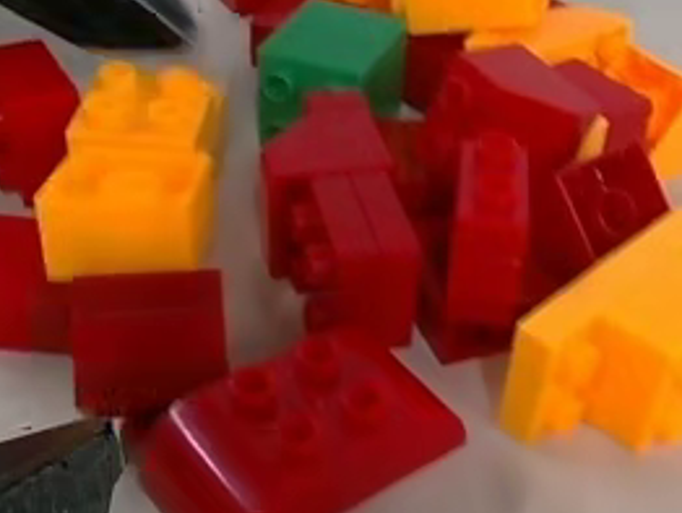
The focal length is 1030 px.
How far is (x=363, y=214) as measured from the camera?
22.9cm

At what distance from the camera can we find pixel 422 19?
30.0 centimetres

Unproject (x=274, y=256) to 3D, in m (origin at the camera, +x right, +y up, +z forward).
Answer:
(-0.015, 0.000, 0.249)

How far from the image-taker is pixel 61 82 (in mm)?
267

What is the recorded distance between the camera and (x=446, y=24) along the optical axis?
29.9cm

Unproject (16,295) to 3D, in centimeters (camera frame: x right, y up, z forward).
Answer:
(-6.8, -0.9, 22.6)

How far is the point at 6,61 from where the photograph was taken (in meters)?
0.273

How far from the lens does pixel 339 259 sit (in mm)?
218

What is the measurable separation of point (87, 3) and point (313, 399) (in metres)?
0.130

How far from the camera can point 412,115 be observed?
0.311 metres

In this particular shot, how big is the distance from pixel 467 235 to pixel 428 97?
0.339 ft

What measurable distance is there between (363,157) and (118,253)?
62 millimetres

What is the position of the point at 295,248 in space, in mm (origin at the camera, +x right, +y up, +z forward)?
(-10, 1, 245)

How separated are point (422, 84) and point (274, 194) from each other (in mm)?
83

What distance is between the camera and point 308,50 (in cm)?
28.6

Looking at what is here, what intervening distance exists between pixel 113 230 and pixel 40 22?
8.8 cm

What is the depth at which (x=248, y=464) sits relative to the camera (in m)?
0.189

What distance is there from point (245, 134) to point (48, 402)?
0.362 feet
